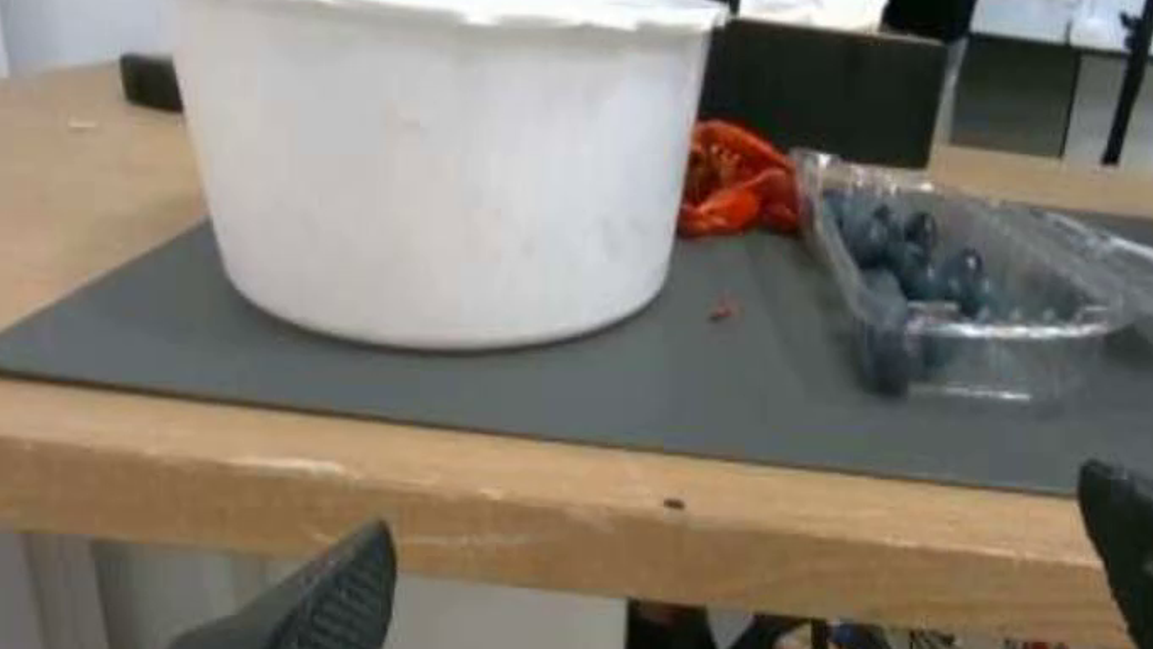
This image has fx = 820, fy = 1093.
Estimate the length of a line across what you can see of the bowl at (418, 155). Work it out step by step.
Physical span ≈ 18.0 cm
Opposite edges: (188, 127), (682, 187)
Apparent span = √((682 - 188)² + (187 - 127)²) = 498 px
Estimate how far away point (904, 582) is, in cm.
23.1
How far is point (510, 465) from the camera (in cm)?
24.0
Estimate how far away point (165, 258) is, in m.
0.346
